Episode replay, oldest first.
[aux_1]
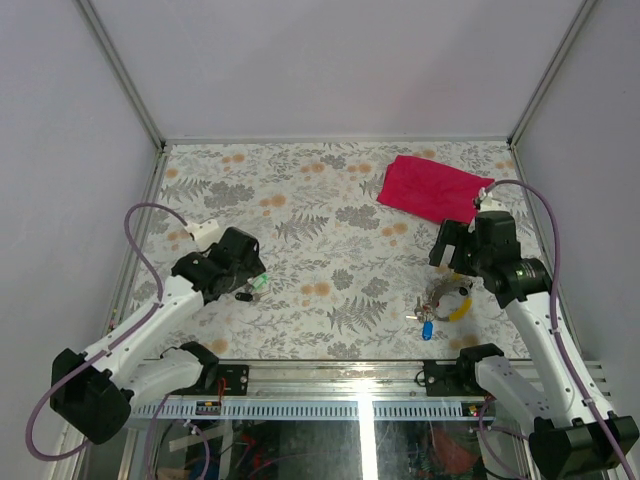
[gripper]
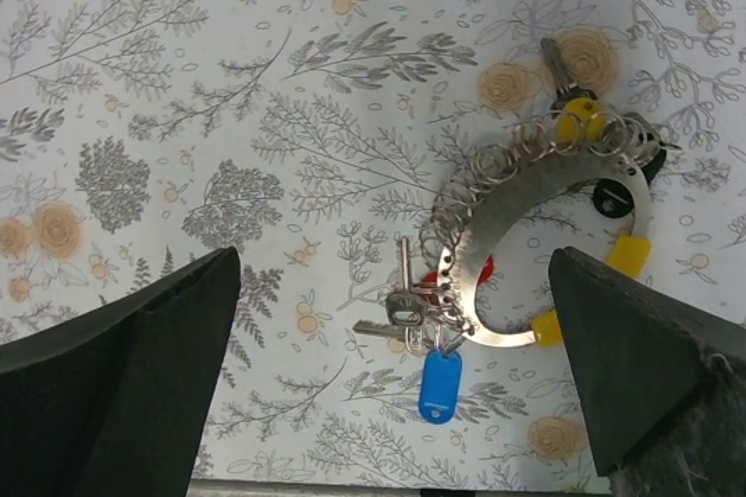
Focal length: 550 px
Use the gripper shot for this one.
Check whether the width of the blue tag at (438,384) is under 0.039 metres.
Yes.
